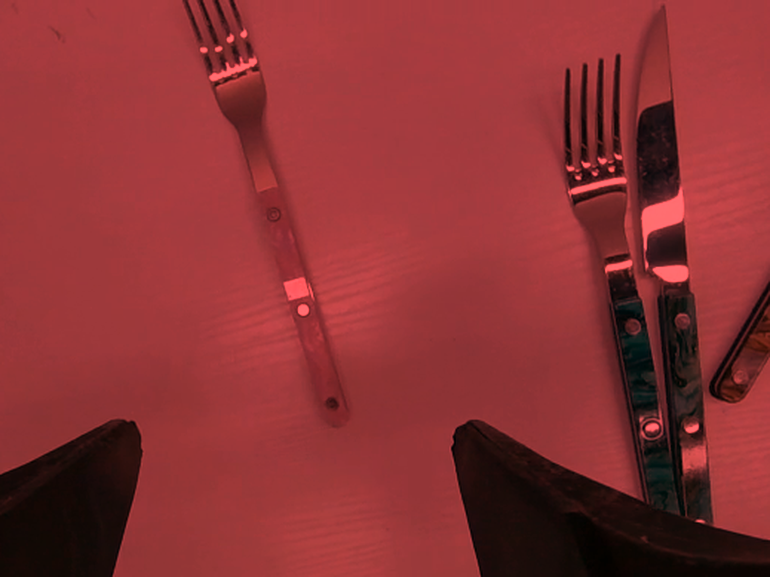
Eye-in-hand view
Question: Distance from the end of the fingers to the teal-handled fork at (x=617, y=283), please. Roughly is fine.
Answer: 18 cm

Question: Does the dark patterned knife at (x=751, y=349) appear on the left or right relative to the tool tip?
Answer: right

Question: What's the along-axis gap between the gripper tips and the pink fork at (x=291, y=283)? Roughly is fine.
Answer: 12 cm

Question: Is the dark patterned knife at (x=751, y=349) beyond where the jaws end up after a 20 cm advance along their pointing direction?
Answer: no

